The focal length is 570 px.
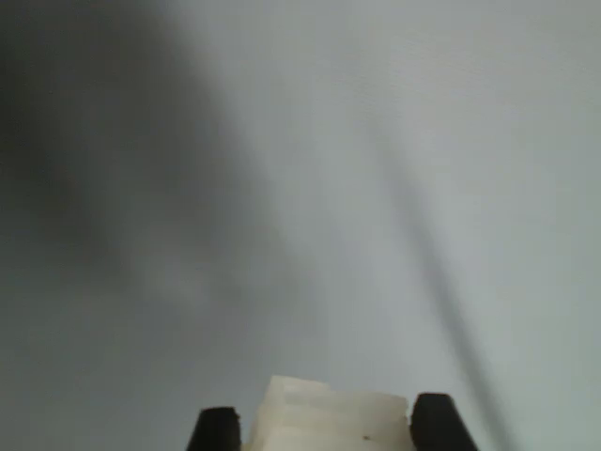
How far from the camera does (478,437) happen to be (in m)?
0.205

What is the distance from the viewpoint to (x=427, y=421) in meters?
0.099

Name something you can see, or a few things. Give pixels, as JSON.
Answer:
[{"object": "white terminal", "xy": [330, 417]}]

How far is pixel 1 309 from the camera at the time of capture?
148 mm

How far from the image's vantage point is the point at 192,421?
176mm

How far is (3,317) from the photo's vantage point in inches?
5.88
